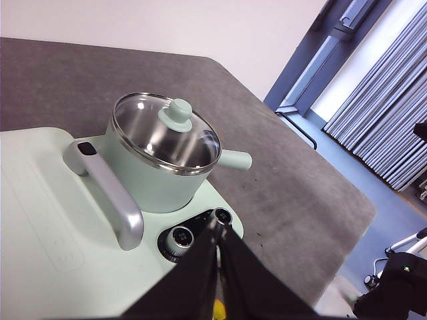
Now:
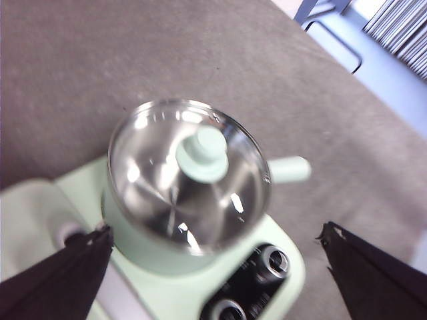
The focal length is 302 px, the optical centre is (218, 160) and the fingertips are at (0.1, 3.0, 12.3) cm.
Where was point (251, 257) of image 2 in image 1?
[203, 214]
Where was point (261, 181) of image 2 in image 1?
[213, 147]
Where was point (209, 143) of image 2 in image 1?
[182, 106]
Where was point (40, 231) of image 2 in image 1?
[55, 151]
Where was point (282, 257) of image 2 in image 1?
[226, 214]
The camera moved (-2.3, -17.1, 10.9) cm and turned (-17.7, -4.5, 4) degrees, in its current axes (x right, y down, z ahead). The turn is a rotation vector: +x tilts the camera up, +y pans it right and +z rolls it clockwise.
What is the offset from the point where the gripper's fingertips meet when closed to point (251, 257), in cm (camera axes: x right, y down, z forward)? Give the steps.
Same point in image 1: (203, 214)
Lens distortion: small
Corrected for the turn = (203, 214) rotated by (17.7, 4.5, -4) degrees = (227, 120)
Disparity in y = 120 − 257 = -137 px
Pixels from centre = 120 − 160 = -40 px
Depth = (focal length × move down − pixels from centre × move ahead) ÷ disparity = (302 × (-17.1) − (-40) × 10.9) ÷ (-137) = (-5164.2 − (-436)) ÷ (-137) = -4728.2 ÷ (-137) = 34.5 cm
Right of the camera = (x − centre x) × depth ÷ focal length = (251 − 218) × 34.5 ÷ 302 = 3.8 cm
Down from the camera = (y − centre y) × depth ÷ focal length = (257 − 160) × 34.5 ÷ 302 = 11.1 cm
Offset = (right, down, depth) − fingertips = (3.8, 11.1, 34.5) − (0.1, 3.0, 12.3) = (3.7, 8.1, 22.2) cm
Would closing now pinch that exact spot? no
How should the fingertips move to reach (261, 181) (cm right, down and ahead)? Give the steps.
Same point in image 1: (213, 147)
Lens distortion: small
Corrected for the turn = (213, 147) rotated by (17.7, 4.5, -4) degrees = (233, 49)
Disparity in y = 49 − 181 = -132 px
Pixels from centre = 49 − 160 = -111 px
Depth = (focal length × move down − pixels from centre × move ahead) ÷ disparity = (302 × (-17.1) − (-111) × 10.9) ÷ (-132) = (-5164.2 − (-1209.9)) ÷ (-132) = -3954.3 ÷ (-132) = 30.0 cm
Right of the camera = (x − centre x) × depth ÷ focal length = (261 − 218) × 30.0 ÷ 302 = 4.3 cm
Down from the camera = (y − centre y) × depth ÷ focal length = (181 − 160) × 30.0 ÷ 302 = 2.1 cm
Offset = (right, down, depth) − fingertips = (4.3, 2.1, 30.0) − (0.1, 3.0, 12.3) = (4.2, -0.9, 17.7) cm
Would closing now pinch that exact spot? no
